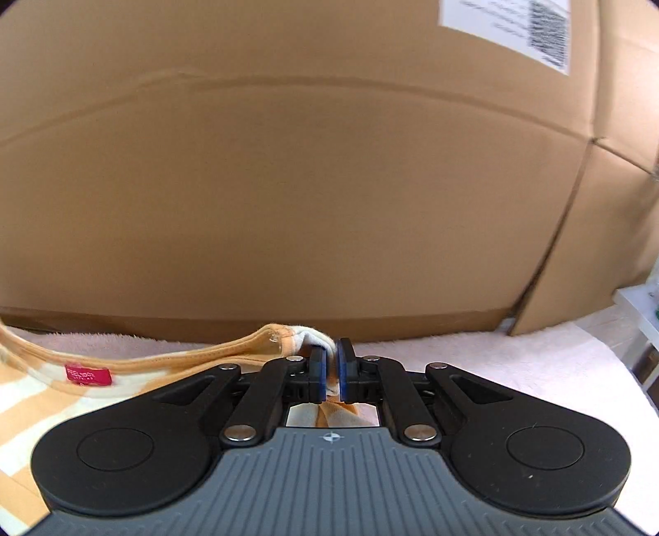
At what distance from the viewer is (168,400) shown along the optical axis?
0.066m

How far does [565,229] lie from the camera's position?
0.160 metres

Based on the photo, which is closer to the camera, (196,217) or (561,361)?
(196,217)

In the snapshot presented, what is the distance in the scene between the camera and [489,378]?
17.2 cm

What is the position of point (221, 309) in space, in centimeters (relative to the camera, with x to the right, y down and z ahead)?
(-6.5, 2.3, 16.9)

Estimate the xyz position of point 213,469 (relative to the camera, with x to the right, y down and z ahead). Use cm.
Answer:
(-2.2, 3.6, 4.4)

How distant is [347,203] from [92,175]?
0.416ft

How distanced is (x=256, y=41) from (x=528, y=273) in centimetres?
20.6

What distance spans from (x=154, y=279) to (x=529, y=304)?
0.828ft

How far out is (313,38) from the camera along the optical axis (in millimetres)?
92

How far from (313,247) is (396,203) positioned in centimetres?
4.5

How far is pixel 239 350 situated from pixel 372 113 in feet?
0.406

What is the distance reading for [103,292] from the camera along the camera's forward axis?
15.2 cm

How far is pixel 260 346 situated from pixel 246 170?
0.080 m

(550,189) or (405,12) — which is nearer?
(405,12)

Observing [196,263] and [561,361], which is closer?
[196,263]

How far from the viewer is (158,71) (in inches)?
3.53

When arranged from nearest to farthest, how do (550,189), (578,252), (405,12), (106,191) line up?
1. (405,12)
2. (106,191)
3. (550,189)
4. (578,252)

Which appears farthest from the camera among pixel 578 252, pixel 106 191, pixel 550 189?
pixel 578 252

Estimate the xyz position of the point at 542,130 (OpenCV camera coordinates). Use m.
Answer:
(0.108, -0.072, 0.119)

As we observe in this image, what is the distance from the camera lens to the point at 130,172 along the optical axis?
0.370 feet

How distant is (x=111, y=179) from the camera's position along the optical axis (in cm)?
11.3

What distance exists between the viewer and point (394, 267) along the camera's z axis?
0.163m
